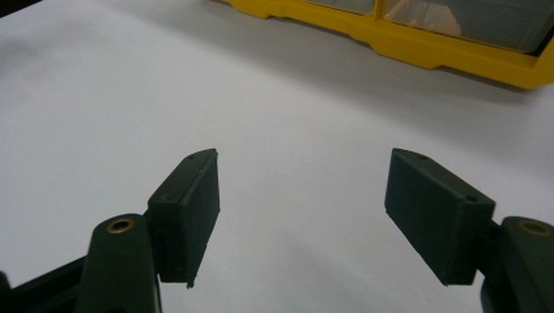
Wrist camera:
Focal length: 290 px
How much more remote from the camera is the surface at (116, 28) than the surface at (468, 274), in cm? No need to be exact.
30cm

dist the surface at (468, 274) to the surface at (446, 171), in cm? No need to be exact.
3cm

The surface at (106, 234) closer than the surface at (413, 132)? (Y/N)
Y

